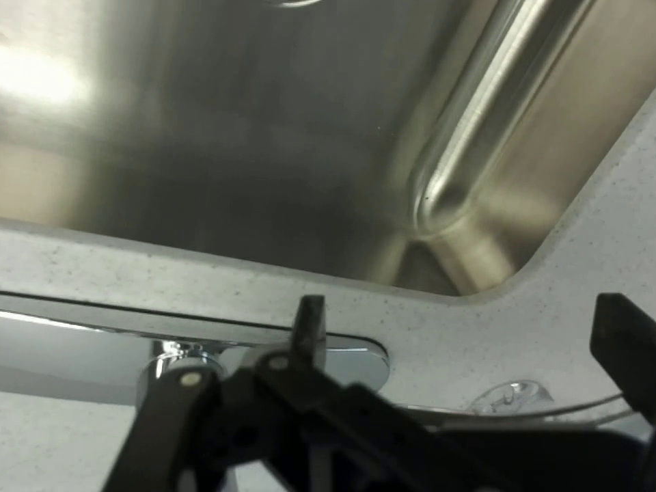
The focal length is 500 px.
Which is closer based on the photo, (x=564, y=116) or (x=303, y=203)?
(x=564, y=116)

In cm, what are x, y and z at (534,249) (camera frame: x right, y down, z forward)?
(13.1, 0.2, 31.1)

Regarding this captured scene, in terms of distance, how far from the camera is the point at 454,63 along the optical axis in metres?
0.37

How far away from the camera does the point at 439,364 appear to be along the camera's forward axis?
0.34m

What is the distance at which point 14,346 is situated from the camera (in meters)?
0.25

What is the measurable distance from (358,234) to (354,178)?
1.84 inches

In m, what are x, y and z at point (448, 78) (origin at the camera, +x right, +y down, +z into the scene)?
(0.091, -0.127, 0.375)

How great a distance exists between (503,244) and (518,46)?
5.48 inches

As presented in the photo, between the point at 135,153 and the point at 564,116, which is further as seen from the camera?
the point at 135,153

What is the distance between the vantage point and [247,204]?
40.6cm

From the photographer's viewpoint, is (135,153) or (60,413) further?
(135,153)

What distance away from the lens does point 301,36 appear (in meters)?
0.35

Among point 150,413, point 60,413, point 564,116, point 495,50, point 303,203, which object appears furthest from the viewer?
point 303,203

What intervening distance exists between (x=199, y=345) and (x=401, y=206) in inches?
8.34

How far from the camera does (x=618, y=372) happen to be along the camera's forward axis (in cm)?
13.9

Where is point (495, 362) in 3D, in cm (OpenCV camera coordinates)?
(12.0, 8.4, 35.3)

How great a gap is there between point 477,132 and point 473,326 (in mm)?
151

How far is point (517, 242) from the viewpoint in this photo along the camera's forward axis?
339mm

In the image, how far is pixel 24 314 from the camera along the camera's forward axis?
243mm

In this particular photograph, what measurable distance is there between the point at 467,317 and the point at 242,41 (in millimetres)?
240

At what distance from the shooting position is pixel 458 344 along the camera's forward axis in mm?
333

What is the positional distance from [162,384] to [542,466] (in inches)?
3.02

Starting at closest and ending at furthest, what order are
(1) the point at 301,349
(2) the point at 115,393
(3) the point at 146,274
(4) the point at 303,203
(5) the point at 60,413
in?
(1) the point at 301,349, (3) the point at 146,274, (2) the point at 115,393, (5) the point at 60,413, (4) the point at 303,203
